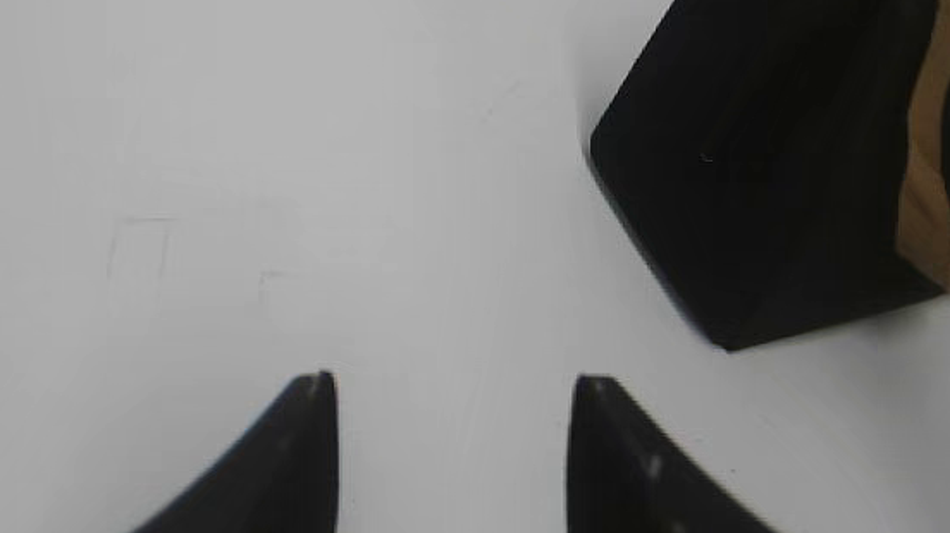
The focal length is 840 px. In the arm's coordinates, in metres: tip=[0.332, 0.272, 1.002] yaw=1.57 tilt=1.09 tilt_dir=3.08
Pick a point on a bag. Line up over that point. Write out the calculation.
Bag: at (783, 134)
Where the gripper would land: below the image
Gap right in the image ~ 0.154 m
Gap up in the image ~ 0.207 m
Image right, in the arm's axes = (cos(yaw), sin(yaw)) = (cos(1.57), sin(1.57)) = (0.001, 1.000)
Image up, in the arm's axes = (-sin(yaw), cos(yaw)) = (-1.000, 0.001)
Move = gap right * image right + gap up * image up = 0.154 * (0.001, 1.000) + 0.207 * (-1.000, 0.001) = (-0.207, 0.154) m
New position = tip + move = (0.332, 0.272) + (-0.207, 0.154) = (0.125, 0.426) m
Length of the move = sqrt((-0.207)**2 + 0.154**2) = 0.258 m
Lined up before moving (within 0.02 m)? 0.258 >= 0.02, so no
